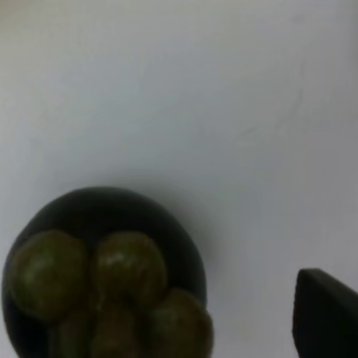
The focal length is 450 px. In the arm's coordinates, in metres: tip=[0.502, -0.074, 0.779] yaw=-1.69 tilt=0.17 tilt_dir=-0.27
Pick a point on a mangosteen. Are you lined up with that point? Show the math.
Mangosteen: at (105, 276)
Where the gripper would land: (141, 297)
Error right in the picture ≈ -0.009 m
Error up in the picture ≈ 0.006 m
Picture right, in the arm's axes = (cos(yaw), sin(yaw)) = (cos(-1.69), sin(-1.69)) = (-0.119, -0.993)
Picture up, in the arm's axes = (-sin(yaw), cos(yaw)) = (0.993, -0.119)
Move = error right × picture right + error up × picture up = -0.009 × (-0.119, -0.993) + 0.006 × (0.993, -0.119) = (0.007, 0.008) m
Target = tip + move = (0.502, -0.074) + (0.007, 0.008) = (0.509, -0.066) m
Distance to move = √(0.007² + 0.008²) = 0.011 m
Lined up (within 0.02 m)? 0.011 < 0.02, so yes
